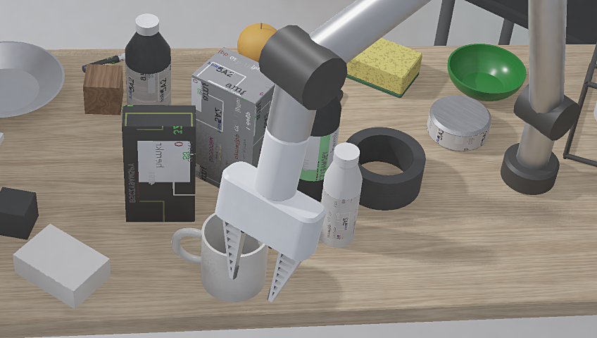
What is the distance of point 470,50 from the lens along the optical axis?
5.619ft

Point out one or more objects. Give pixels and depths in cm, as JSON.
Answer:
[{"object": "block", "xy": [62, 265], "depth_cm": 135.4}, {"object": "can", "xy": [458, 123], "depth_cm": 158.2}]

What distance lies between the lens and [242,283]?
1.354 m

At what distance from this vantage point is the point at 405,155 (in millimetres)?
1538

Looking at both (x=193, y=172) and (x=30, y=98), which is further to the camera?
(x=30, y=98)

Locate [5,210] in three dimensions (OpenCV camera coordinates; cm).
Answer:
(-34.9, 4.9, 139.8)

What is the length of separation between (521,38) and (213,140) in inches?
73.27

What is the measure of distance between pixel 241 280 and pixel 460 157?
39.6cm

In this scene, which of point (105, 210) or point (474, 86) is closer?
point (105, 210)

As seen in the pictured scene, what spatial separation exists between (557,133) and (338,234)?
0.307 meters

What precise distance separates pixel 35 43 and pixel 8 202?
165.6 cm

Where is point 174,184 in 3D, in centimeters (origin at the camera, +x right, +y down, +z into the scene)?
(-14.9, 1.8, 141.5)

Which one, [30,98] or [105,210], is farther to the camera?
[30,98]

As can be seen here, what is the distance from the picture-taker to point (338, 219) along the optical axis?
141.4cm

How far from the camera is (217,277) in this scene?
4.435ft

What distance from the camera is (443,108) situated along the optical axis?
5.257ft

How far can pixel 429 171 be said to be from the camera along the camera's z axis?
156.1 cm

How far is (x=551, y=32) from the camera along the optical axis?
4.362 feet
